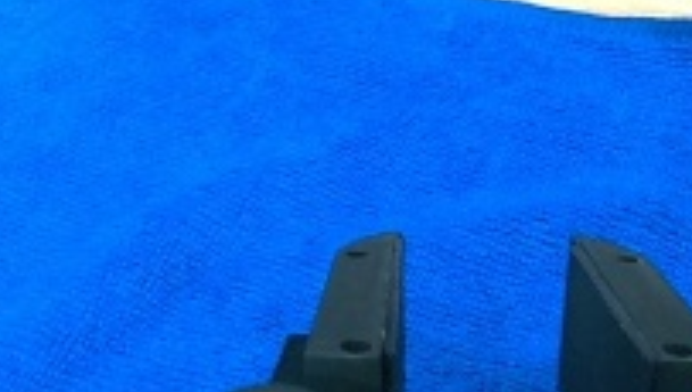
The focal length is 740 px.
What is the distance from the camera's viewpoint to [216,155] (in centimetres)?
19.2

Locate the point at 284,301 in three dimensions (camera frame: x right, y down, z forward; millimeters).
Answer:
(-13, 23, 163)

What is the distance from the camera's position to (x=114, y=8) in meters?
0.237

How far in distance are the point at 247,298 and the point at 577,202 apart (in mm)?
79

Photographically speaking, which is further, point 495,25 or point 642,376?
point 495,25

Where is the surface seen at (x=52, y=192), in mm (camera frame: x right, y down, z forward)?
(-71, 0, 189)

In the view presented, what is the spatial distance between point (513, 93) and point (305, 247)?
0.070 m

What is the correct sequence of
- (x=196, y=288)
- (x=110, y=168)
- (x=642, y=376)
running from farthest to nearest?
(x=110, y=168)
(x=196, y=288)
(x=642, y=376)

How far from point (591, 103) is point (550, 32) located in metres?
0.030

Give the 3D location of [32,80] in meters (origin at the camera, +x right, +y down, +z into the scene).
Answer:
(-0.086, -0.031, 0.218)

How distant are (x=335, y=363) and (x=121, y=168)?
0.130m

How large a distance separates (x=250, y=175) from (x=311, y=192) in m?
0.016

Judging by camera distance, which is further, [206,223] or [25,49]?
[25,49]

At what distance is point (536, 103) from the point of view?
0.629 ft

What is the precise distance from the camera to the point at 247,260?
0.556 feet

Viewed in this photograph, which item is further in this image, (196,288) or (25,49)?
(25,49)

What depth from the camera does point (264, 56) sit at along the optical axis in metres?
0.214

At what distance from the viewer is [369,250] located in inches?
4.12

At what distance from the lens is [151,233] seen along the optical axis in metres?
0.176

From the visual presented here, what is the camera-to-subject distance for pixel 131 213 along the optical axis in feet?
0.596

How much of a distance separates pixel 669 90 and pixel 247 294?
0.121 metres

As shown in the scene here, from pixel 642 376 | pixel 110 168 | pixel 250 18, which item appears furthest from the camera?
pixel 250 18

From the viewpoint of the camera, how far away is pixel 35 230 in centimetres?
18.2
